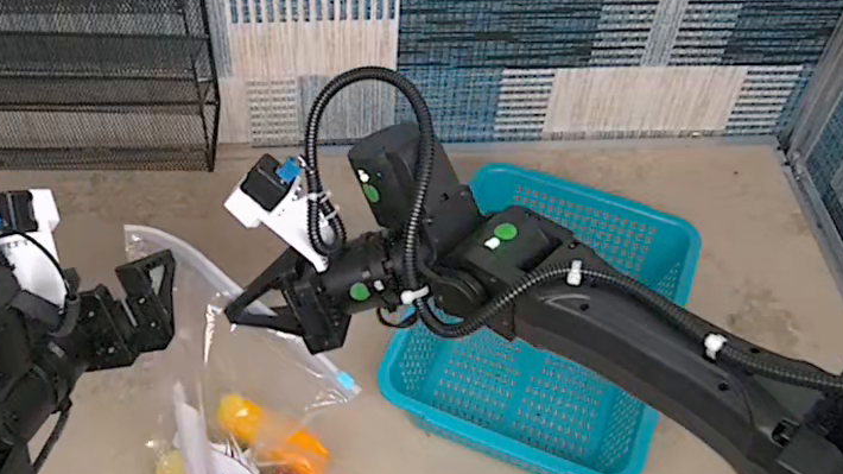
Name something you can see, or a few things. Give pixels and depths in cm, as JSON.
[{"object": "black wire mesh shelf", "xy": [8, 23], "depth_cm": 110.3}]
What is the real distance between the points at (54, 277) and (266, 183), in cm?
20.2
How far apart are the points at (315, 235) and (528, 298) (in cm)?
17.5
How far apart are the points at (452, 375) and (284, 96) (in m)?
0.441
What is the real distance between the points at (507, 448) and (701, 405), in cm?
33.4
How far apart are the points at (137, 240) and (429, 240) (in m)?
0.293
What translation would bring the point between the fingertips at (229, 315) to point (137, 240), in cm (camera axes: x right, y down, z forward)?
-8.8, -6.2, 5.0
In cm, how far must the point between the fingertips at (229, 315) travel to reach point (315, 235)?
12.2
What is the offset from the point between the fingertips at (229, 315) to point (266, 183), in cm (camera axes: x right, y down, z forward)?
3.7, -10.5, -8.0
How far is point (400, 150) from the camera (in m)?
0.618
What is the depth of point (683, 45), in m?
1.151
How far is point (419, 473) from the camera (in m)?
0.941
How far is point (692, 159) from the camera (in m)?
1.234
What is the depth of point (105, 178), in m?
1.205
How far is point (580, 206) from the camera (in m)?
1.049
